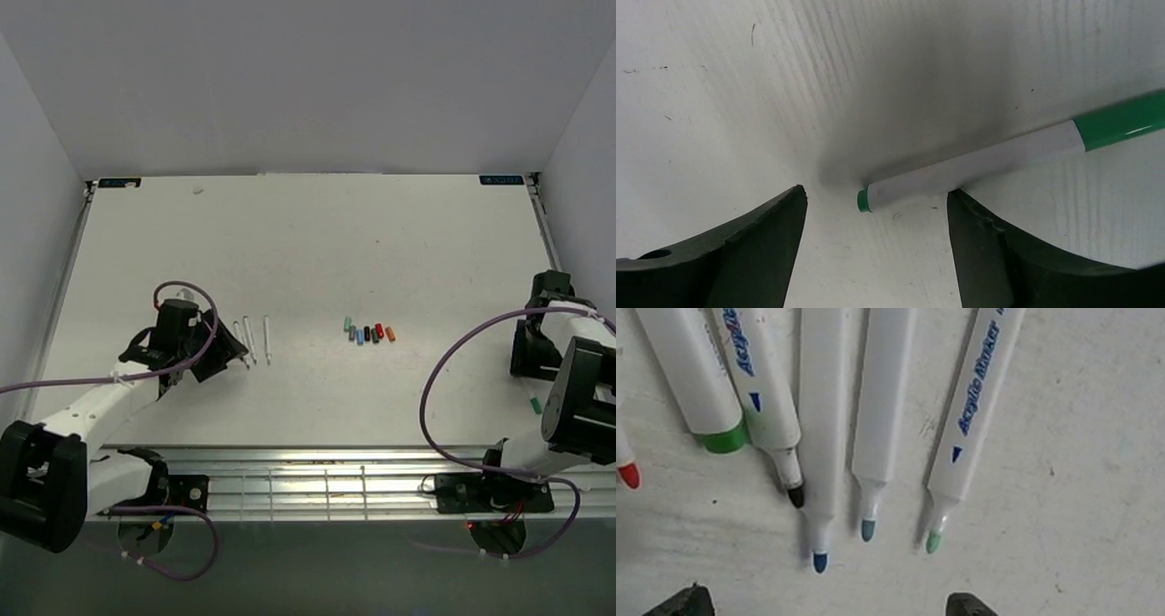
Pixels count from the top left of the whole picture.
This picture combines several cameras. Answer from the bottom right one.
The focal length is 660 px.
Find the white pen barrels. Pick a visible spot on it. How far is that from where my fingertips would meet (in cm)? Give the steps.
Where the fingertips would meet: pixel (825, 605), depth ≈ 14.9 cm
White pen barrels: pixel (991, 359), depth ≈ 19.1 cm
Forward = object depth − fingertip depth = 19.1 − 14.9 = 4.2 cm
Right of the fingertips ≈ 4.7 cm
Down from the fingertips ≈ -6.7 cm
Straight-line distance = √(forward² + right² + down²) = √(4.2² + 4.7² + (-6.7)²) = 9.2 cm
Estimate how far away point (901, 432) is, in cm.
19.6
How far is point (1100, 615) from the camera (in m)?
0.302
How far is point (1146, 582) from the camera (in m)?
0.314
